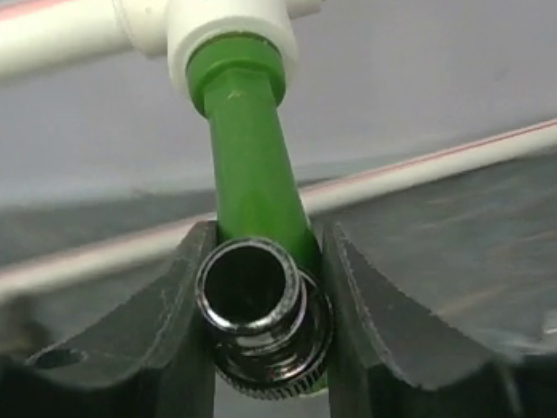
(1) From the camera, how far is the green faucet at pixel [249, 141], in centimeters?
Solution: 14.6 centimeters.
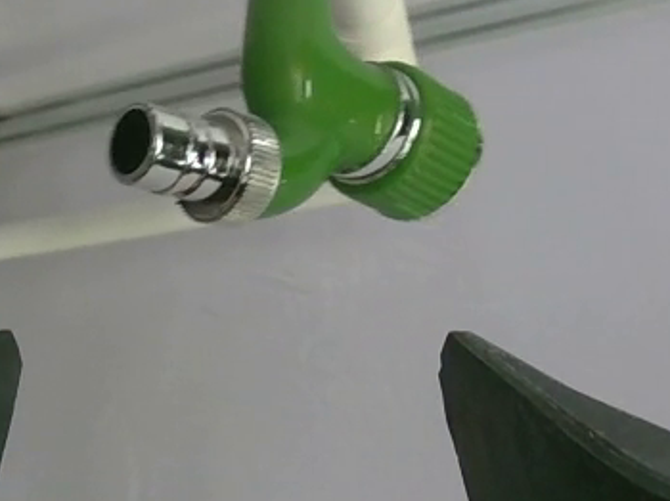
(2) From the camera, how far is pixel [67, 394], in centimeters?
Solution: 54.6 centimeters.
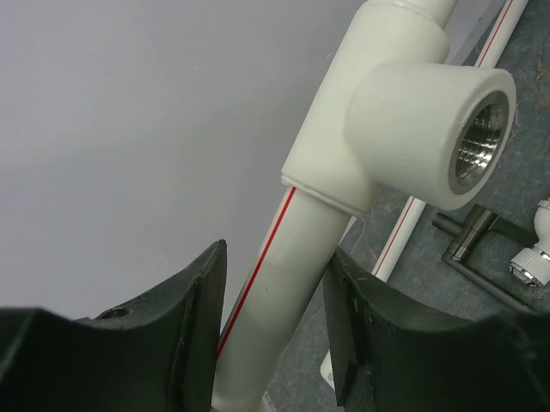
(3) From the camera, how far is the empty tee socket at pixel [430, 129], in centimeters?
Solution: 8.4 centimeters.
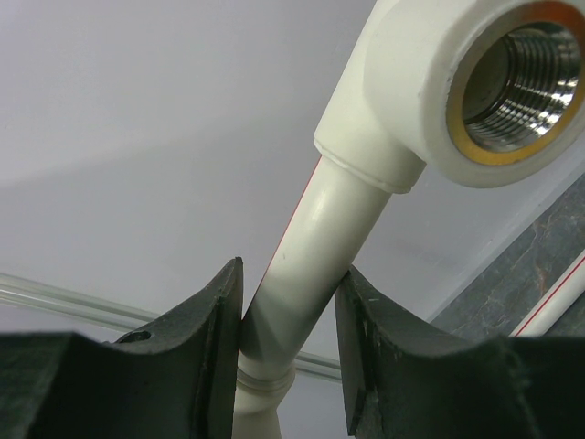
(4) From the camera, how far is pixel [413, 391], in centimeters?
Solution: 5.4 centimeters.
